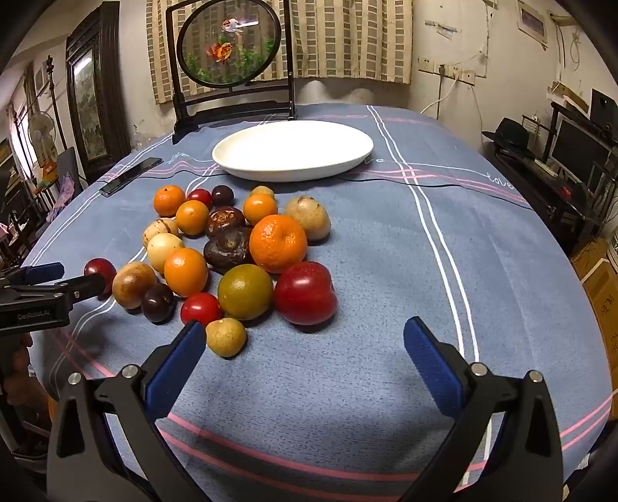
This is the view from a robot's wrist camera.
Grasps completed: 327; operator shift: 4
> From where this photo was taken, how far away is the wrinkled brown fruits at x=228, y=247? Answer in a sentence.
The wrinkled brown fruits at x=228, y=247 sit about 7.5 in away.
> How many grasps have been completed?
327 grasps
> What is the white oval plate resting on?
The cloth-covered table
> Which of the mandarin at x=278, y=242 or the small tan fruit at x=226, y=337 is the shorter distance from the camera? Answer in a sentence.
I'd say the small tan fruit.
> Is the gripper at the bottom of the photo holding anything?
No, its blue-padded fingers are open and empty.
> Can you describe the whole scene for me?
A table covered with a blue-grey striped cloth holds a pile of mixed fruit in red, orange, tan, green and dark brown, with an empty white oval plate behind it. An oval decoration in a black stand is at the back of the table, in front of a patterned curtain. A desk with a monitor is off to the right, and part of another gripper shows at the left edge.
